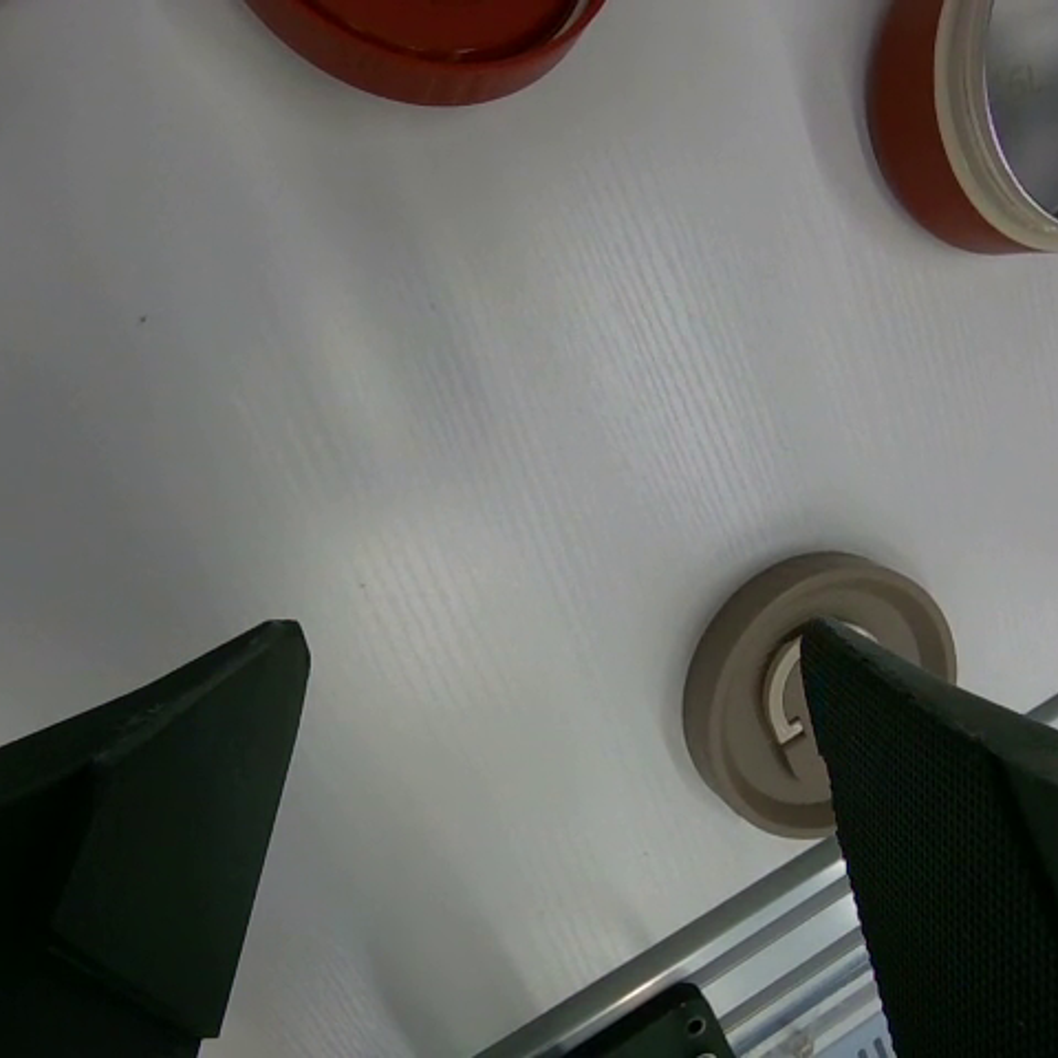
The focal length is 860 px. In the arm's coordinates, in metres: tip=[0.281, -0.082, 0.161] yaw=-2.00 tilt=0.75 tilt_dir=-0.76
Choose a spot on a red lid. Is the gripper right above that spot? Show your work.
Red lid: at (444, 54)
Going straight down, the gripper lands at: (420, 516)
Gap right in the picture ~ 0.004 m
Gap up in the picture ~ 0.131 m
Picture right, in the arm's axes = (cos(yaw), sin(yaw)) = (cos(-2.00), sin(-2.00)) = (-0.416, -0.909)
Picture up, in the arm's axes = (-sin(yaw), cos(yaw)) = (0.909, -0.416)
Move = gap right * picture right + gap up * picture up = 0.004 * (-0.416, -0.909) + 0.131 * (0.909, -0.416) = (0.117, -0.058) m
New position = tip + move = (0.281, -0.082) + (0.117, -0.058) = (0.398, -0.140) m
Length of the move = sqrt(0.117**2 + (-0.058)**2) = 0.131 m
Lined up (within 0.02 m)? 0.131 >= 0.02, so no
